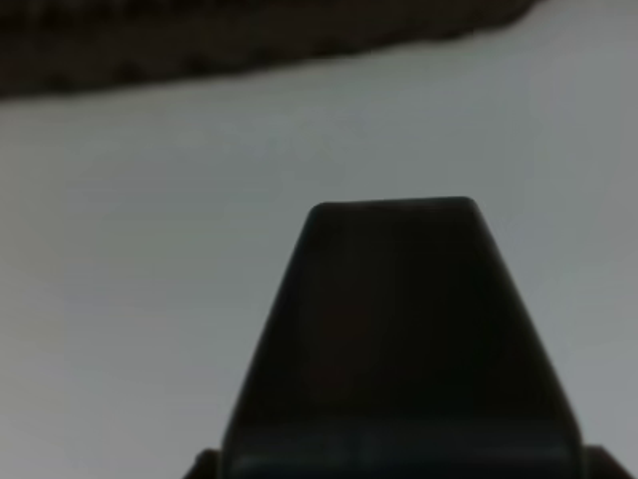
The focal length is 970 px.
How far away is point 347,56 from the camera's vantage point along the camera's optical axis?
0.330m

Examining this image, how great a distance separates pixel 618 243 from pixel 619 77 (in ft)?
0.191

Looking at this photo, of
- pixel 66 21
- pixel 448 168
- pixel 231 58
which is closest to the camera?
pixel 66 21

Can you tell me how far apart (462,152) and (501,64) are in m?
0.034

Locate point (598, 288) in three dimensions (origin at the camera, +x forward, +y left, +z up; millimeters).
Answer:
(326, -95, -17)

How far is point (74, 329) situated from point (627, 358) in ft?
0.603

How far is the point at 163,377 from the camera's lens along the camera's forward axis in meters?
0.319

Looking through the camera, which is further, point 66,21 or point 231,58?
point 231,58

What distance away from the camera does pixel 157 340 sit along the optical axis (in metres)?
0.321

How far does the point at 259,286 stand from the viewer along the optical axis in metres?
0.323

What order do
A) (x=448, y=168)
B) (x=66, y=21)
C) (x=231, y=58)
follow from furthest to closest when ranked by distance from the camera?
(x=448, y=168), (x=231, y=58), (x=66, y=21)

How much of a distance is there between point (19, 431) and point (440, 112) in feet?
0.565

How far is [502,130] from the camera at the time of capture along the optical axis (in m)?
0.330

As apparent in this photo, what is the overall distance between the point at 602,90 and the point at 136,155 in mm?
160

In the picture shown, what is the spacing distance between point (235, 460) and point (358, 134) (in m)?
0.245

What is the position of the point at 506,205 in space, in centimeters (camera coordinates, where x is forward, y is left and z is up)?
(32.8, -6.4, 1.2)

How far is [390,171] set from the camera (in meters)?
0.328

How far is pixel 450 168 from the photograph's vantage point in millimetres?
328

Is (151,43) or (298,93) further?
(298,93)

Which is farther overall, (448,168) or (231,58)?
(448,168)

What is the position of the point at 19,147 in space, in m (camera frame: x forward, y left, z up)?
(0.326, 0.097, 0.030)

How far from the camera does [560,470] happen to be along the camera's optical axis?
0.293ft

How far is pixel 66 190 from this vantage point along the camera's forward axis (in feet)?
1.067
